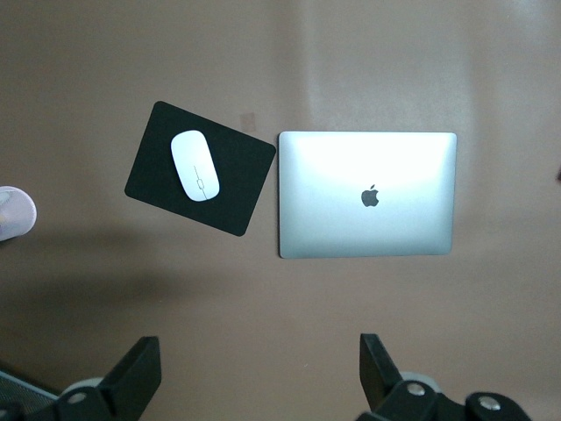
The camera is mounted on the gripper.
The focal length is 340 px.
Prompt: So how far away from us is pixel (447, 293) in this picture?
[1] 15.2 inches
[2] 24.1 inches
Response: 2

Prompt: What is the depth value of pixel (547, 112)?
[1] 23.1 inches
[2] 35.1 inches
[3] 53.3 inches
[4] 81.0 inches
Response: 1

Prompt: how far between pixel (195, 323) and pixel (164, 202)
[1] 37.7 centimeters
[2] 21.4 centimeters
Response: 2

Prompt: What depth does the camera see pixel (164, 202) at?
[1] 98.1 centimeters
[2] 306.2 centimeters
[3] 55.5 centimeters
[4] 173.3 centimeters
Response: 3

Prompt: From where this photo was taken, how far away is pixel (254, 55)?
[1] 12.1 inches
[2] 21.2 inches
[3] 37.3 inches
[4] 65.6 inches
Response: 2

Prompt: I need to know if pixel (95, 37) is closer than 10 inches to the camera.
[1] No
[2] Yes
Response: 1

